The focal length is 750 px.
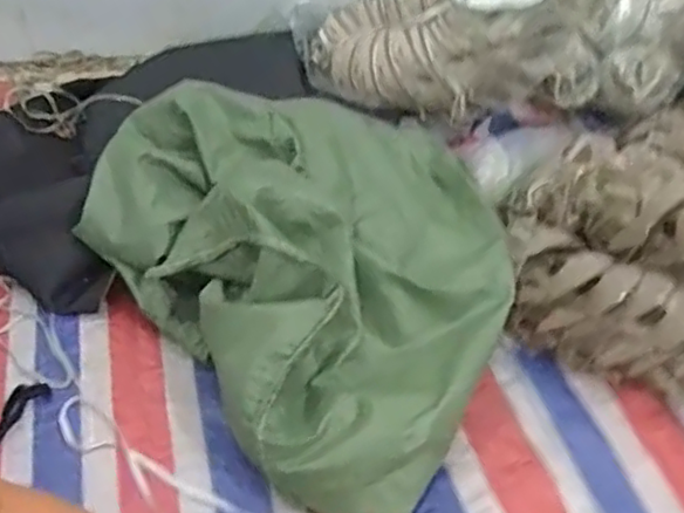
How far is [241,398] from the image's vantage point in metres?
0.902

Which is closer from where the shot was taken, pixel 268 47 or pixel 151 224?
pixel 151 224

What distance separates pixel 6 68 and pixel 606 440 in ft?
4.091

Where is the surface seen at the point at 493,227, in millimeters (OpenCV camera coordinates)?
(222, -43, 1130)

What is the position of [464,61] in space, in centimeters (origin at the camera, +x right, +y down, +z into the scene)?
(22.0, -35.4, 137.9)

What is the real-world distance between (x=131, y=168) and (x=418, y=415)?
55.4cm

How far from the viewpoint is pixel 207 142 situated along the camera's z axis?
1.109 metres

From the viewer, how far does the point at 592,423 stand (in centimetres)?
106.8

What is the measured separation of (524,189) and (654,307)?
0.293 meters

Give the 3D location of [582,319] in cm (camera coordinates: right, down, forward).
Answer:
(33.2, 8.7, 107.4)

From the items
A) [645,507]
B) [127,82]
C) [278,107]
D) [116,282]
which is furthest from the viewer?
[127,82]

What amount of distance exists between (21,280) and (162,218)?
0.250 meters

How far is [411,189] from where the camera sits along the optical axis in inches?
51.38

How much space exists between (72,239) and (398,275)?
0.494 meters

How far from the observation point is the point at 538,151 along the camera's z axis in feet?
4.325

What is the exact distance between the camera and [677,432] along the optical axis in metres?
1.067

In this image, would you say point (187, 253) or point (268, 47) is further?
point (268, 47)

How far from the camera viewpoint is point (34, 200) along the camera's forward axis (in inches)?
43.54

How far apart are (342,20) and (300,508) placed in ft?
3.295

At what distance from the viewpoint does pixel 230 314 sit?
37.54 inches

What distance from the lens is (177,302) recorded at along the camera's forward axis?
42.41 inches

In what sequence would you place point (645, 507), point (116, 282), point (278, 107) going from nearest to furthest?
point (645, 507)
point (116, 282)
point (278, 107)
